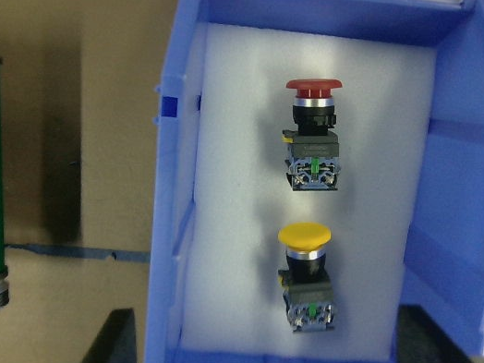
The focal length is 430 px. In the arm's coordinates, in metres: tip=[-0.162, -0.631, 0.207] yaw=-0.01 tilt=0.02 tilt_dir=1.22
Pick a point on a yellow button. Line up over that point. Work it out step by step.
Yellow button: pixel (307, 235)
Going straight down, the gripper lands at: (246, 214)
Error right in the image: about 0.044 m
Error up in the image: about -0.012 m
Image right, in the arm's axes = (cos(yaw), sin(yaw)) = (cos(-0.01), sin(-0.01)) = (1.000, -0.010)
Image up, in the arm's axes = (-sin(yaw), cos(yaw)) = (0.010, 1.000)
Move = error right * image right + error up * image up = 0.044 * (1.000, -0.010) + (-0.012) * (0.010, 1.000) = (0.044, -0.012) m
Target = tip + move = (-0.162, -0.631) + (0.044, -0.012) = (-0.118, -0.643) m
Distance to move = sqrt(0.044^2 + (-0.012)^2) = 0.046 m
Lined up before moving (within 0.02 m)? 0.046 >= 0.02, so no
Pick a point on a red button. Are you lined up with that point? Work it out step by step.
Red button: pixel (310, 88)
Going straight down, the gripper lands at: (246, 214)
Error right in the image: about 0.044 m
Error up in the image: about 0.094 m
Image right, in the arm's axes = (cos(yaw), sin(yaw)) = (cos(-0.01), sin(-0.01)) = (1.000, -0.010)
Image up, in the arm's axes = (-sin(yaw), cos(yaw)) = (0.010, 1.000)
Move = error right * image right + error up * image up = 0.044 * (1.000, -0.010) + 0.094 * (0.010, 1.000) = (0.045, 0.094) m
Target = tip + move = (-0.162, -0.631) + (0.045, 0.094) = (-0.117, -0.537) m
Distance to move = sqrt(0.045^2 + 0.094^2) = 0.104 m
Lined up (within 0.02 m)? 0.104 >= 0.02, so no
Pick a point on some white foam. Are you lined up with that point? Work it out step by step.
White foam: pixel (245, 199)
Going straight down, the gripper lands at: (246, 214)
Error right in the image: about 0.000 m
Error up in the image: about 0.012 m
Image right, in the arm's axes = (cos(yaw), sin(yaw)) = (cos(-0.01), sin(-0.01)) = (1.000, -0.010)
Image up, in the arm's axes = (-sin(yaw), cos(yaw)) = (0.010, 1.000)
Move = error right * image right + error up * image up = 0.000 * (1.000, -0.010) + 0.012 * (0.010, 1.000) = (0.000, 0.012) m
Target = tip + move = (-0.162, -0.631) + (0.000, 0.012) = (-0.162, -0.619) m
Distance to move = sqrt(0.000^2 + 0.012^2) = 0.012 m
Lined up (within 0.02 m)? 0.012 < 0.02, so yes
